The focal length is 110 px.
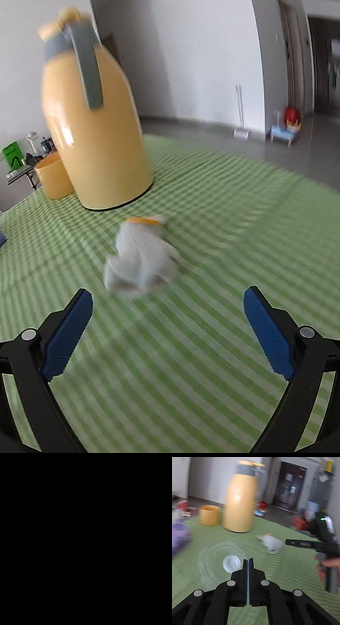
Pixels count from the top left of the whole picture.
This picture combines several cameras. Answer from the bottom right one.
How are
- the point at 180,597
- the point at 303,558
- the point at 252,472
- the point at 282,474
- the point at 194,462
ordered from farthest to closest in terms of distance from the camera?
the point at 282,474 > the point at 194,462 > the point at 303,558 > the point at 252,472 > the point at 180,597

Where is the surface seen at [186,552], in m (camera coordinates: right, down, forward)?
(-0.200, 0.035, 0.260)

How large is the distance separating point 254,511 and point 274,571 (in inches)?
9.70

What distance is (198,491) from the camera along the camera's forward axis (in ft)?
10.054

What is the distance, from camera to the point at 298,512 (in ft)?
12.756

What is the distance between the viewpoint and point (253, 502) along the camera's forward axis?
14.92 inches

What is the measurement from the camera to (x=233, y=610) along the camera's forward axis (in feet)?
0.561

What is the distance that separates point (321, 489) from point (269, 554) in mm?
3004

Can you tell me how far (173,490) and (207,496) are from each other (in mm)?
1492

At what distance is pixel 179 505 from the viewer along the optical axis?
5.691ft

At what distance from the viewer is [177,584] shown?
173 mm

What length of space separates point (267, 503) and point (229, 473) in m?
2.272

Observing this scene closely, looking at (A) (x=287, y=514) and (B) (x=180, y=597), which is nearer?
(B) (x=180, y=597)

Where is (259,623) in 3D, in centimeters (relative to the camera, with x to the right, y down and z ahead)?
(1.0, 15.7, 15.7)

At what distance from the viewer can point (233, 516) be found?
39.2cm

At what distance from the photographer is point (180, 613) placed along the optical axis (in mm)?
45

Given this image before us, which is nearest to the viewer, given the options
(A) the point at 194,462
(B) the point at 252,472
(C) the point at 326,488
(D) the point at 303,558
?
(B) the point at 252,472

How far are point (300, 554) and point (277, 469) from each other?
4.724 metres

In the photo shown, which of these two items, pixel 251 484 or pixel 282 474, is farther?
pixel 282 474

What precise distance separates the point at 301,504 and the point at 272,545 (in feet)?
15.278

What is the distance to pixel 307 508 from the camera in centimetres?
247.0

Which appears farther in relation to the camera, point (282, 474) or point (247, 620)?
point (282, 474)

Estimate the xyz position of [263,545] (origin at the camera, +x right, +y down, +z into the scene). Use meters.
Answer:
(0.028, 0.015, 0.388)
